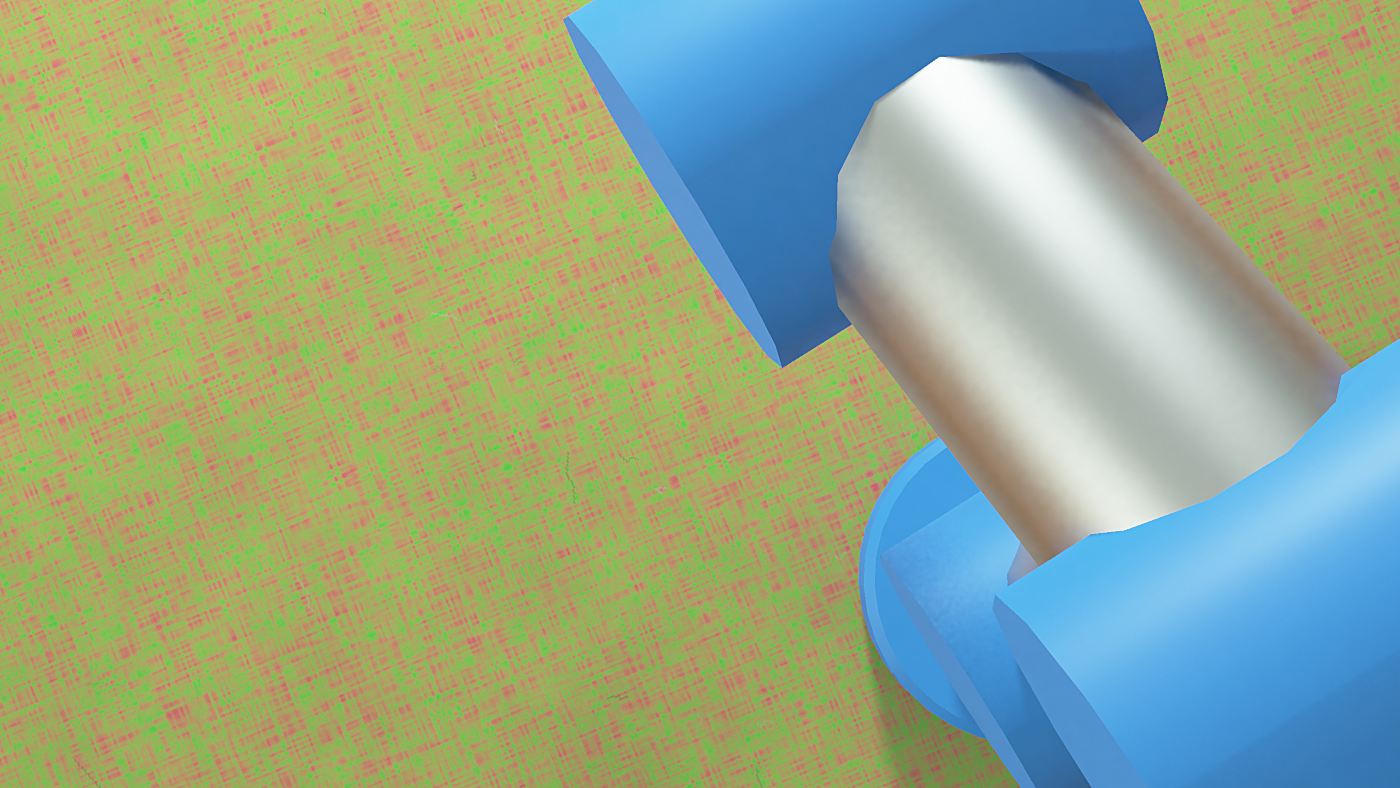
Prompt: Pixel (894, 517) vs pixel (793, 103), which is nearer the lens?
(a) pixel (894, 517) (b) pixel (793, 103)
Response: b

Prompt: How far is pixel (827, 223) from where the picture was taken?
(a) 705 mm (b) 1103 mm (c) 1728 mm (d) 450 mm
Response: d

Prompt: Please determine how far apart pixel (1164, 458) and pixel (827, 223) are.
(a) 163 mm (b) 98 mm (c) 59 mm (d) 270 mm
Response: b

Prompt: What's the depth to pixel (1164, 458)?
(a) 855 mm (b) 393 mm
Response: b

